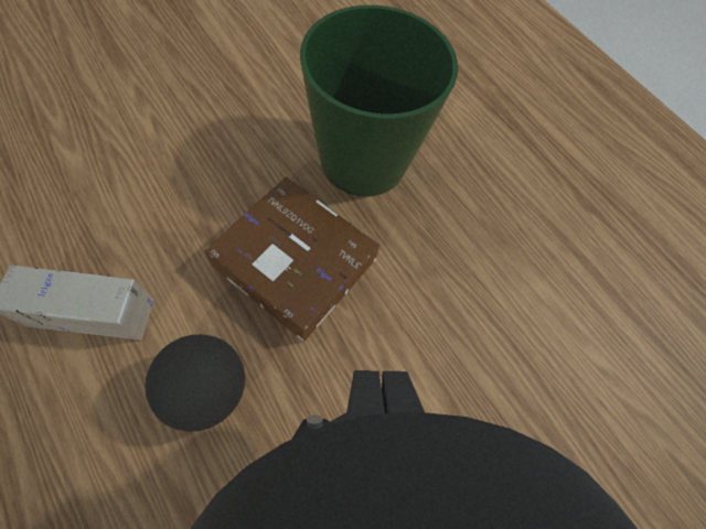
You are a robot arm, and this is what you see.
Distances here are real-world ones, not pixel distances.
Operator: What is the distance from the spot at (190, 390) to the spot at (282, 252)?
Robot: 3.3 inches
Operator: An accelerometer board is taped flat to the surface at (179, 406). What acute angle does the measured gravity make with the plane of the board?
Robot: 53°
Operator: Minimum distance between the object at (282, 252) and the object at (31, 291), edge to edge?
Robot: 1.4 inches
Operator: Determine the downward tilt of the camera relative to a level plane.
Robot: 65°
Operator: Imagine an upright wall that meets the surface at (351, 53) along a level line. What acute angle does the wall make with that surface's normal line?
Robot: 82°
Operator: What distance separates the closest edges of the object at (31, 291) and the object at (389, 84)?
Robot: 4.7 inches
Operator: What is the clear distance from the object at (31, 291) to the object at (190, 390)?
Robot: 0.9 inches
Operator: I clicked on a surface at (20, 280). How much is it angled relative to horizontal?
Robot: 0°
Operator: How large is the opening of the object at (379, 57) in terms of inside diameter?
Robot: 2.9 inches
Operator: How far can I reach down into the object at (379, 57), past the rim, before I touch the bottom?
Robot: 2.9 inches
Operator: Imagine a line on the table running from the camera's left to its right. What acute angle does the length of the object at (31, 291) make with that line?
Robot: 6°
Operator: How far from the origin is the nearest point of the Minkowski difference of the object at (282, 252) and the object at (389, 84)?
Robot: 0.9 inches
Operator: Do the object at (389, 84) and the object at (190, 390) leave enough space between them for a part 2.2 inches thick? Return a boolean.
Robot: True
